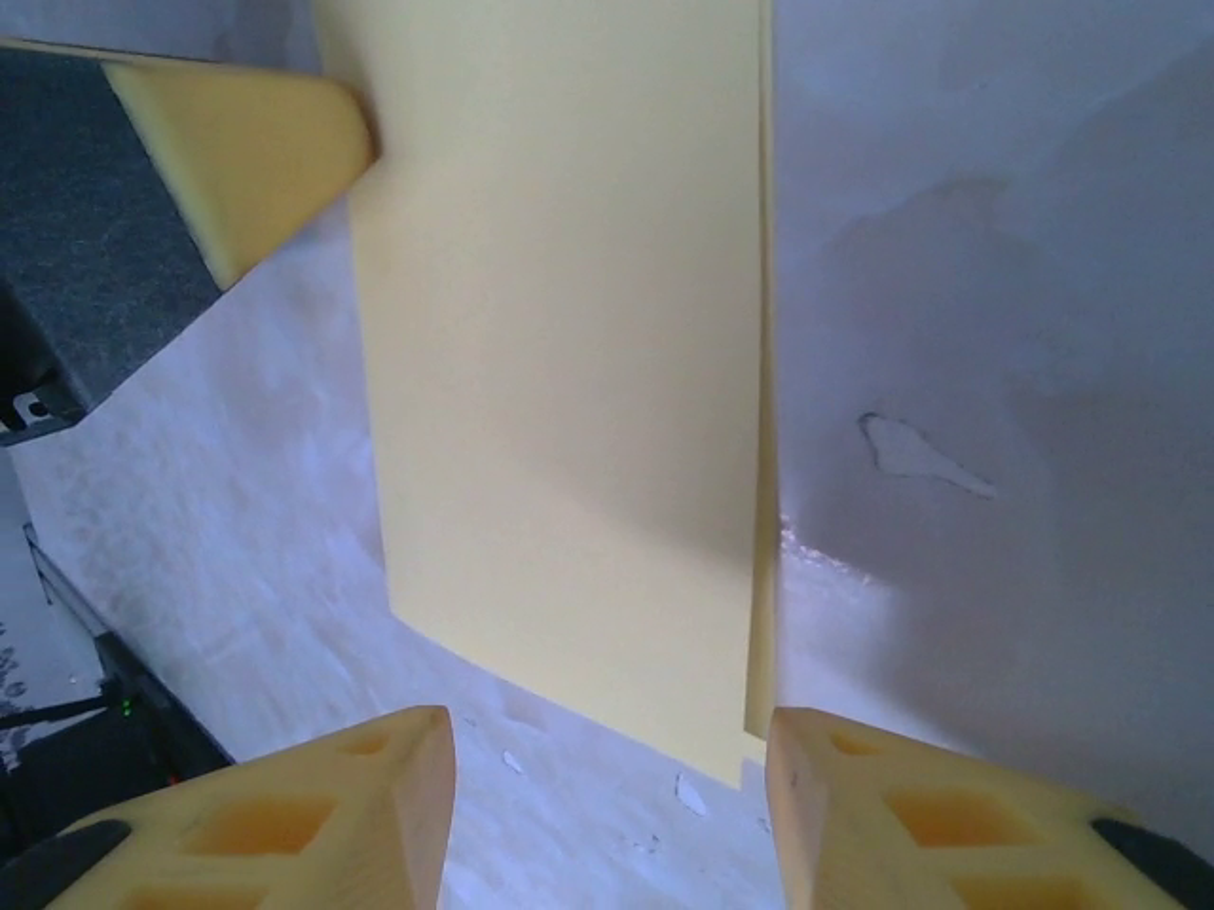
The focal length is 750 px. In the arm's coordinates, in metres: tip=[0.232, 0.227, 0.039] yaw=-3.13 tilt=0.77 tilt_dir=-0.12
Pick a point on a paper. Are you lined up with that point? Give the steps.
Paper: at (570, 342)
Spot straight below the gripper: (746, 645)
Gap right in the image ≈ -0.036 m
Gap up in the image ≈ 0.041 m
Image right, in the arm's axes = (cos(yaw), sin(yaw)) = (cos(-3.13), sin(-3.13)) = (-1.000, -0.012)
Image up, in the arm's axes = (-sin(yaw), cos(yaw)) = (0.012, -1.000)
Move = gap right × image right + gap up × image up = -0.036 × (-1.000, -0.012) + 0.041 × (0.012, -1.000) = (0.036, -0.041) m
Target = tip + move = (0.232, 0.227) + (0.036, -0.041) = (0.268, 0.186) m
Distance to move = √(0.036² + (-0.041)²) = 0.055 m
Lined up (within 0.02 m)? 0.055 ≥ 0.02, so no
